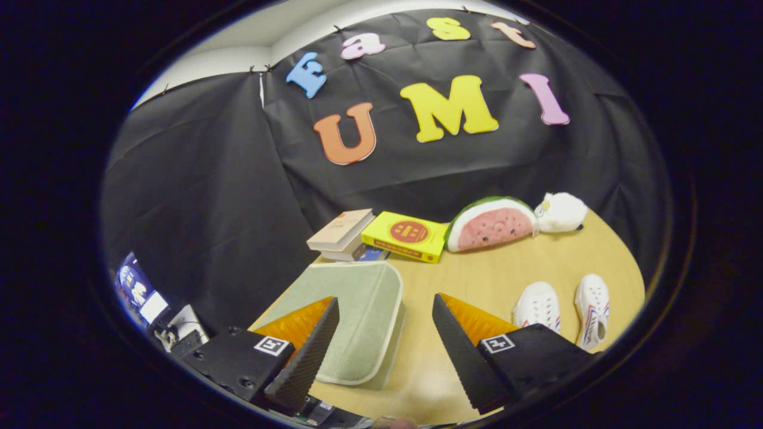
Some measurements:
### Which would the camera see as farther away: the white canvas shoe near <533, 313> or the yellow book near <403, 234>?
the yellow book

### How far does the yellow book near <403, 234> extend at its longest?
approx. 256 millimetres

